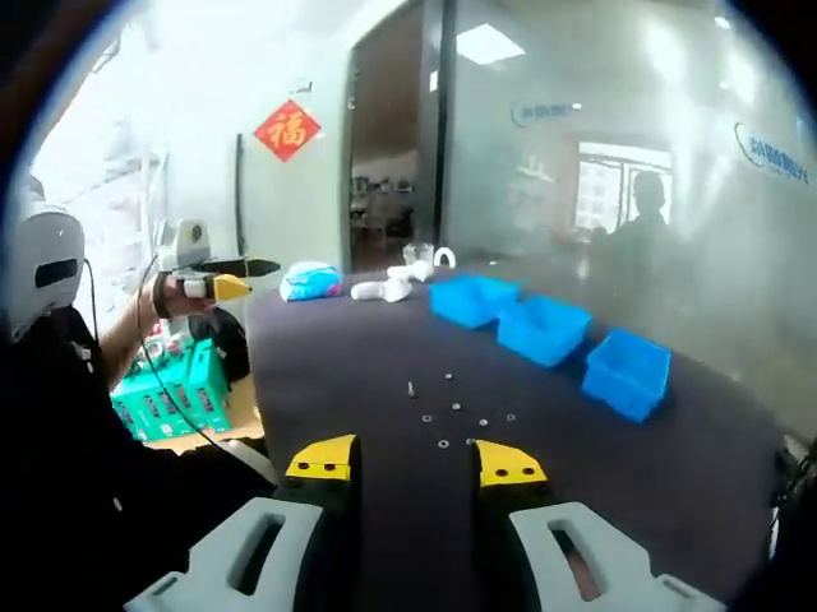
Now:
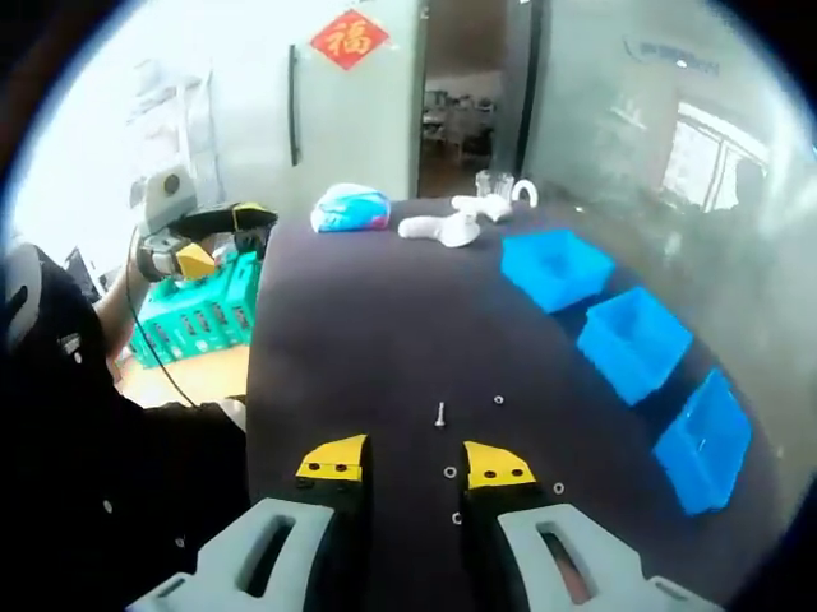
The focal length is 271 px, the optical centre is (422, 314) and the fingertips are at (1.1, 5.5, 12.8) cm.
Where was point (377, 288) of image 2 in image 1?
[344, 331]
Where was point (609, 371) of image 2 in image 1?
[525, 350]
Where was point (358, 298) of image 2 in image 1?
[331, 338]
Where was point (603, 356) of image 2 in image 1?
[517, 341]
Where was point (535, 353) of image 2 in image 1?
[467, 352]
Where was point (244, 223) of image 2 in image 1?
[253, 272]
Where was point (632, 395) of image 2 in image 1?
[549, 360]
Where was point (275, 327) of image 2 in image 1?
[267, 367]
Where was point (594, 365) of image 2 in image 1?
[513, 350]
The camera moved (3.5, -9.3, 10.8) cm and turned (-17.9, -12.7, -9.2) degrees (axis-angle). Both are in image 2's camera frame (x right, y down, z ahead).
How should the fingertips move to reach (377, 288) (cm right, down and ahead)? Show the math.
Match in image 1: (344, 331)
Lens distortion: small
With the camera's turn undone = (344, 331) rotated by (17.9, 12.7, 9.2) degrees = (410, 238)
Disparity in y = 238 − 288 = -50 px
Pixels from centre = 238 − 314 = -76 px
Depth = (focal length × move down − pixels from centre × move ahead) ÷ disparity = (271 × (-9.3) − (-76) × 10.8) ÷ (-50) = (-2520.3 − (-820.8)) ÷ (-50) = -1699.5 ÷ (-50) = 34.0 cm
Right of the camera = (x − centre x) × depth ÷ focal length = (377 − 422) × 34.0 ÷ 271 = -5.6 cm
Down from the camera = (y − centre y) × depth ÷ focal length = (288 − 314) × 34.0 ÷ 271 = -3.3 cm
Offset = (right, down, depth) − fingertips = (-5.6, -3.3, 34.0) − (1.1, 5.5, 12.8) = (-6.7, -8.8, 21.2) cm
Is that point where the fingertips would close? no
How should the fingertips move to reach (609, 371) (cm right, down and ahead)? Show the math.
Match in image 1: (525, 350)
Lens distortion: too large to triangulate
Depth ≈ 24.4 cm
Right of the camera ≈ 20.8 cm
Down from the camera ≈ 6.4 cm
Offset = (right, down, depth) − fingertips = (20.8, 6.4, 24.4) − (1.1, 5.5, 12.8) = (19.7, 0.9, 11.6) cm
Is that point where the fingertips would close? no
